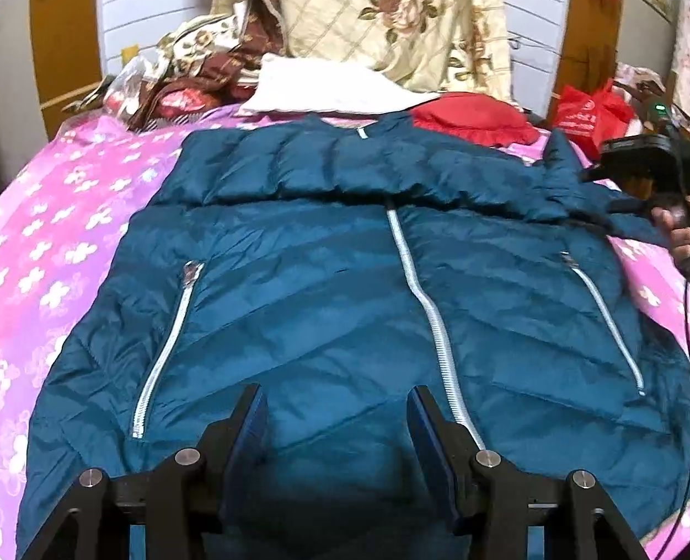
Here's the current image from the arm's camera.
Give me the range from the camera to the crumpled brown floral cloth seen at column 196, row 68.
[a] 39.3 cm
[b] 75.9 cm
b
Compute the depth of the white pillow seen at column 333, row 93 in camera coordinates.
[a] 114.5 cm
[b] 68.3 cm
b
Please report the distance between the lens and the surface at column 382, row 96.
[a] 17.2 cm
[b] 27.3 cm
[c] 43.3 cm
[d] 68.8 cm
d
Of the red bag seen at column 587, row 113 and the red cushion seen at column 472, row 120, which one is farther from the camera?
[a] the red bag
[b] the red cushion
a
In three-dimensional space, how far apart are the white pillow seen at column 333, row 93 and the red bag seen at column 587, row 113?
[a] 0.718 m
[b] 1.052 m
b
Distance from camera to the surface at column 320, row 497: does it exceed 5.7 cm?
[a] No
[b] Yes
b
